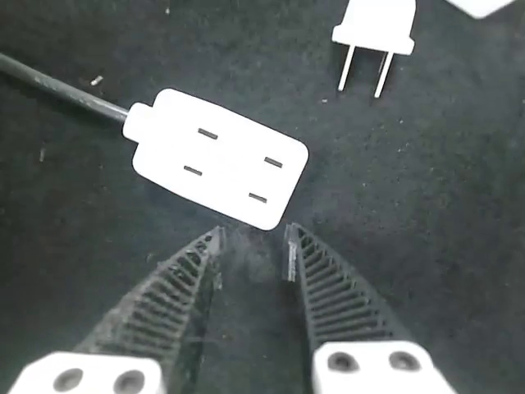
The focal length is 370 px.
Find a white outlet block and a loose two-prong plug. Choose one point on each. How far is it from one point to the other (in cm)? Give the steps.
White outlet block: pixel (217, 168), depth ~ 12.0 cm
Loose two-prong plug: pixel (374, 29), depth ~ 11.4 cm
Difference in the image plane ~ 6.4 cm
Depth difference = 12.0 - 11.4 = 0.6 cm
Straight-line distance = sqrt(difference in the image plane**2 + depth difference**2) = sqrt(6.4**2 + 0.6**2) = 6.4 cm
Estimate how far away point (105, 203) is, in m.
0.14
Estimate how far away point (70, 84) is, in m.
0.13
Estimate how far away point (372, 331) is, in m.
0.09
